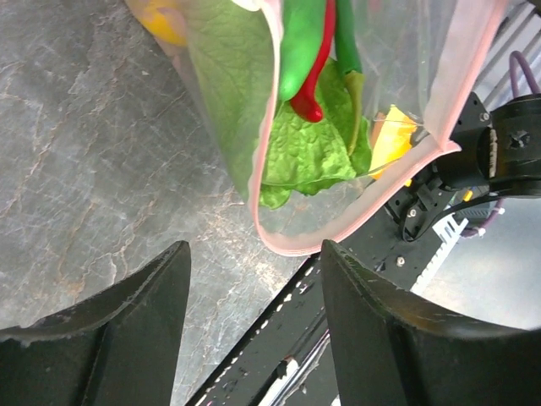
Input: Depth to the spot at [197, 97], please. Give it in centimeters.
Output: 31.9 centimeters.
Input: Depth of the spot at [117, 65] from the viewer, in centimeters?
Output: 29.2 centimeters.
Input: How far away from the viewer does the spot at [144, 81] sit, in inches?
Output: 11.8 inches.
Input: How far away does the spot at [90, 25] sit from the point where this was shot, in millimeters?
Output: 284 millimeters.
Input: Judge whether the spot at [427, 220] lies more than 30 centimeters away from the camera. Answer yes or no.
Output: Yes.
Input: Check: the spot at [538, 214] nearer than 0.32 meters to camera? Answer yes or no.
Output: No.
